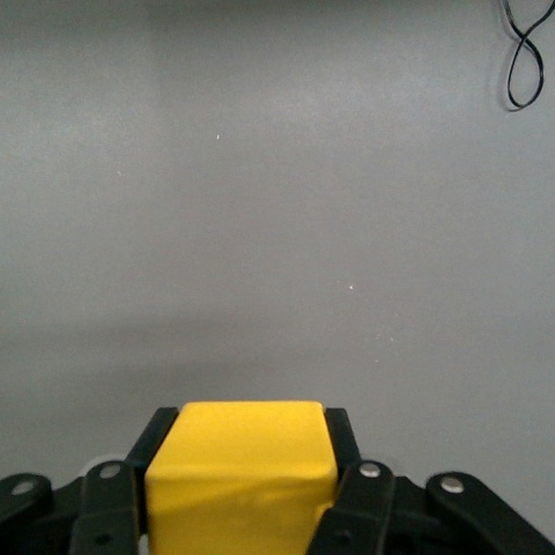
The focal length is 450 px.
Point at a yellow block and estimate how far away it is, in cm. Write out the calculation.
Pixel: (241, 479)
Edge pixels: (146, 478), (337, 478)
Span in pixels = 337 - 146 = 191 px
True span ≈ 4.8 cm
Depth = focal length × true span / span in pixels = 450 × 4.8 / 191 = 11.3 cm
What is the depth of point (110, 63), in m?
0.486
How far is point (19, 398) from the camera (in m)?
0.577
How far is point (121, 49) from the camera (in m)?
0.483
